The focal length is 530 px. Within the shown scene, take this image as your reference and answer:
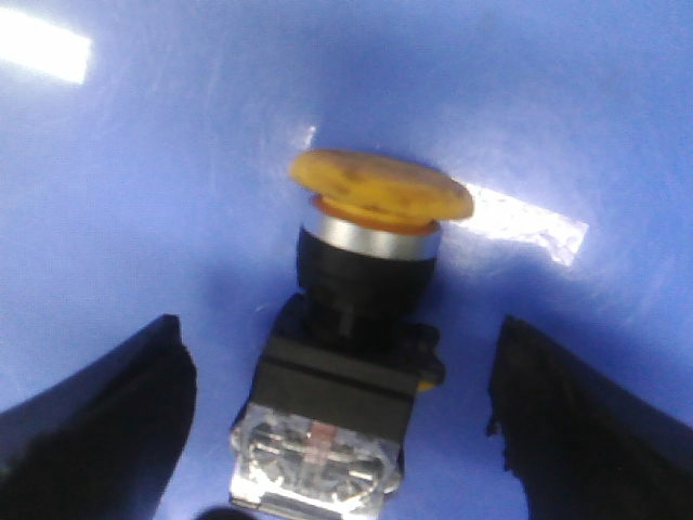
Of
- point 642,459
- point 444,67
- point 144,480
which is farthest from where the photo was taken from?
point 444,67

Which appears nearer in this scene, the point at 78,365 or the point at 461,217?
the point at 461,217

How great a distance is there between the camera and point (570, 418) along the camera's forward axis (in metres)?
0.088

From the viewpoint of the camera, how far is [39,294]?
5.69 inches

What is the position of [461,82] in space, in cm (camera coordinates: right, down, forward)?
(2.8, -3.7, 12.9)

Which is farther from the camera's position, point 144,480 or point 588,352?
point 588,352

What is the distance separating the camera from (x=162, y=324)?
0.107 m

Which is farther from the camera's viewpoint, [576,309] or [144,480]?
[576,309]

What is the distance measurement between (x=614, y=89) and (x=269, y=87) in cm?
8.3

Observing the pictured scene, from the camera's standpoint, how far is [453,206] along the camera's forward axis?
10.4cm

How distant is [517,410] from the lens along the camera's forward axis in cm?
10.7

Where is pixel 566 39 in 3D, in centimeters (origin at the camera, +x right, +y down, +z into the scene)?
(5.2, -4.6, 12.6)

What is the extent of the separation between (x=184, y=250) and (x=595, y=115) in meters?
0.107

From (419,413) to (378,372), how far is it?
4.2cm

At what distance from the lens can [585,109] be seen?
0.419ft

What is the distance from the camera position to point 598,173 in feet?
0.423

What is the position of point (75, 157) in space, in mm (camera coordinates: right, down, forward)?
(-70, -20, 138)

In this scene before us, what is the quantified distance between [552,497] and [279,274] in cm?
7.7

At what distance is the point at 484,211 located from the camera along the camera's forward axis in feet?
0.431

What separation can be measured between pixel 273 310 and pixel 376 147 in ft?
0.161

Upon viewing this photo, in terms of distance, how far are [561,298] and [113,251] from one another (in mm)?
116

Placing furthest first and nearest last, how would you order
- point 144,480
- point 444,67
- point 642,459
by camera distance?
point 444,67, point 144,480, point 642,459

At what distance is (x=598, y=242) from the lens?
13.1cm
